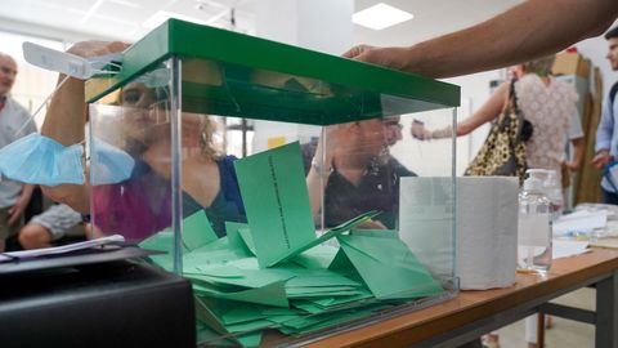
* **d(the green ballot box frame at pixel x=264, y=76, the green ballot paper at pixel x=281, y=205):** 0.19 meters
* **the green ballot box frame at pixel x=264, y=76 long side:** 0.52 meters
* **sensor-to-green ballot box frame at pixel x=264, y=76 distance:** 0.72 meters
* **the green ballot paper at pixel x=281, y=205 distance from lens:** 0.80 meters
